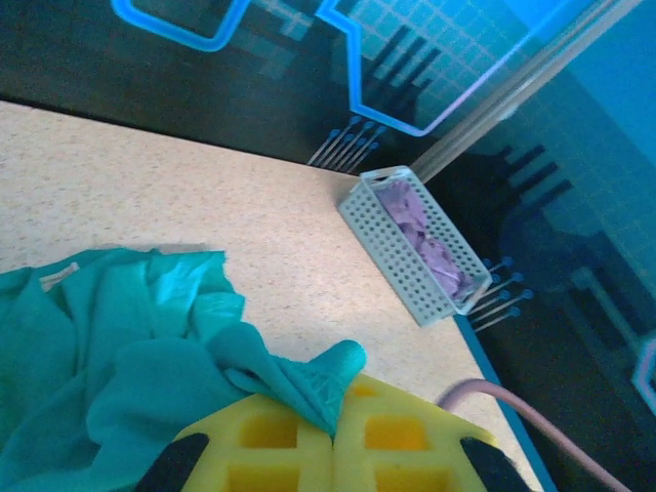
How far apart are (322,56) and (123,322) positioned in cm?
43.3

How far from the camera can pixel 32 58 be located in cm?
42.3

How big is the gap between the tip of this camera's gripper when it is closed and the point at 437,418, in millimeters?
31

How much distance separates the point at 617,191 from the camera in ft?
2.154

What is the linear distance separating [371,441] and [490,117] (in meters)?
0.843

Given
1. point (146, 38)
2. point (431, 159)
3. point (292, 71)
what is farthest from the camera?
point (431, 159)

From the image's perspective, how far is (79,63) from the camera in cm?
44.5

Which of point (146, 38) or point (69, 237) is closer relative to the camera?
point (69, 237)

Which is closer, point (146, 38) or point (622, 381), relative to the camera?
point (146, 38)

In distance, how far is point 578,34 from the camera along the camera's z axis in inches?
26.79

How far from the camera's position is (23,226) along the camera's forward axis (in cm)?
38.4

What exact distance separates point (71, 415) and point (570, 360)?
743mm

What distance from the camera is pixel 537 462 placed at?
0.710 m

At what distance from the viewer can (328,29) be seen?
53.1cm

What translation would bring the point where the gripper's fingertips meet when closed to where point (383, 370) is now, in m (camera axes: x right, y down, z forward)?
(0.081, 0.150, 0.493)

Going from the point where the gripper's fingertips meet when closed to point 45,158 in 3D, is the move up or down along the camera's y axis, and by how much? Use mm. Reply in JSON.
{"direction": "up", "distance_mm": 131}

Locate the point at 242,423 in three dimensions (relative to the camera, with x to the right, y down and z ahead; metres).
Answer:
(-0.015, 0.030, 0.068)

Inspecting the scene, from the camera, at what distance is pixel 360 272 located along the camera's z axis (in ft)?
2.241

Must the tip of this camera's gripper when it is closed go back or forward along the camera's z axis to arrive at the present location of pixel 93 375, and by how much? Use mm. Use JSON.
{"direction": "forward", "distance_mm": 222}

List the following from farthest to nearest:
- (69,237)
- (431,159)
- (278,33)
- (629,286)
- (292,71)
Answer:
1. (431,159)
2. (629,286)
3. (292,71)
4. (278,33)
5. (69,237)

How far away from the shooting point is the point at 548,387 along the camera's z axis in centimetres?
72.1

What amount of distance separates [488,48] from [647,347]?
1.803 feet

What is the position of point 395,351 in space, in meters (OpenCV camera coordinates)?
(0.105, 0.165, 0.625)

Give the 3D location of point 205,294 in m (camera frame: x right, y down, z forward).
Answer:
(-0.133, 0.053, 0.432)

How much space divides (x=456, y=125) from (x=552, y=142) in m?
0.189

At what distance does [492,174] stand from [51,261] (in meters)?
0.755

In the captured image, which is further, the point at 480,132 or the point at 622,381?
the point at 480,132
